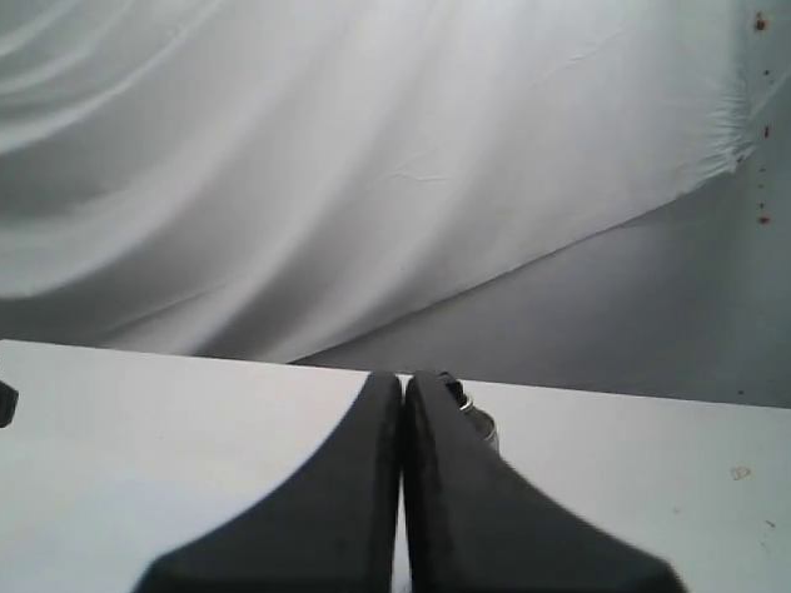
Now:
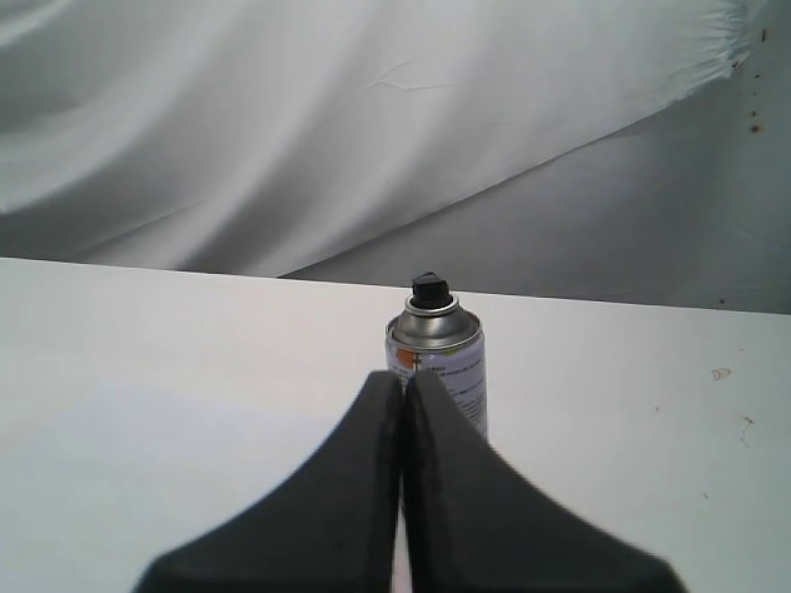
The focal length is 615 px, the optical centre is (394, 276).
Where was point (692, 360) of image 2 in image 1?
[711, 459]
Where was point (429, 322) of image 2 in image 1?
hidden
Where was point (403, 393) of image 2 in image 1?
on the gripper
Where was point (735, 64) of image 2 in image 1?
[740, 159]
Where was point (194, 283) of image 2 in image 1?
[209, 368]
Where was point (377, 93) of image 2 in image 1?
[392, 184]
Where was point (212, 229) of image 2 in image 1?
[229, 313]
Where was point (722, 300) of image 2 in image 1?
[742, 391]
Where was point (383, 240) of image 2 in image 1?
[397, 325]
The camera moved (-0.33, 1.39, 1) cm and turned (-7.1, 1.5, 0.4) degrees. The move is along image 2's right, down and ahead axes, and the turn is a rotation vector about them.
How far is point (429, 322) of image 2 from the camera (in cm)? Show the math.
Match in image 1: hidden, so can't triangulate
Depth by eye ~ 35.4 cm
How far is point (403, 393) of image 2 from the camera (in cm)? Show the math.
Match in image 1: it moves with the camera, so can't triangulate
Depth by eye ~ 10.7 cm
